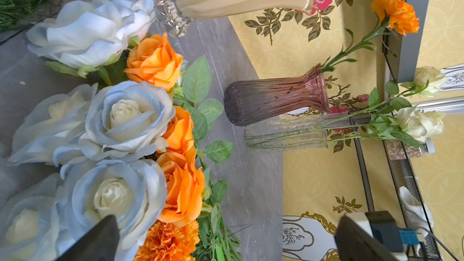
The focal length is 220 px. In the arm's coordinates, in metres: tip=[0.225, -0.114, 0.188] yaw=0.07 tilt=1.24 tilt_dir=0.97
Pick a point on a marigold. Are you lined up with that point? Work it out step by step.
Marigold: pixel (388, 4)
Spot straight below the gripper: (66, 215)
Offset right in the picture ≈ 0.274 m
Offset up in the picture ≈ 0.274 m
Picture right, in the arm's axes = (cos(yaw), sin(yaw)) = (cos(0.07), sin(0.07)) = (0.998, 0.070)
Picture up, in the arm's axes = (-sin(yaw), cos(yaw)) = (-0.070, 0.998)
Move = offset right · picture right + offset up · picture up = 0.274 · (0.998, 0.070) + 0.274 · (-0.070, 0.998) = (0.254, 0.293) m
Target = tip + move = (0.225, -0.114) + (0.254, 0.293) = (0.479, 0.179) m
Distance to move = √(0.254² + 0.293²) = 0.388 m
Lined up (within 0.02 m)? 0.388 ≥ 0.02, so no
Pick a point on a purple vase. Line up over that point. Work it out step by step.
Purple vase: pixel (258, 99)
Spot straight below the gripper: (66, 215)
Offset right in the picture ≈ 0.345 m
Offset up in the picture ≈ 0.195 m
Picture right, in the arm's axes = (cos(yaw), sin(yaw)) = (cos(0.07), sin(0.07)) = (0.998, 0.070)
Picture up, in the arm's axes = (-sin(yaw), cos(yaw)) = (-0.070, 0.998)
Move = offset right · picture right + offset up · picture up = 0.345 · (0.998, 0.070) + 0.195 · (-0.070, 0.998) = (0.331, 0.219) m
Target = tip + move = (0.225, -0.114) + (0.331, 0.219) = (0.556, 0.105) m
Distance to move = √(0.331² + 0.219²) = 0.397 m
Lined up before the move (within 0.02 m)? 0.397 ≥ 0.02, so no
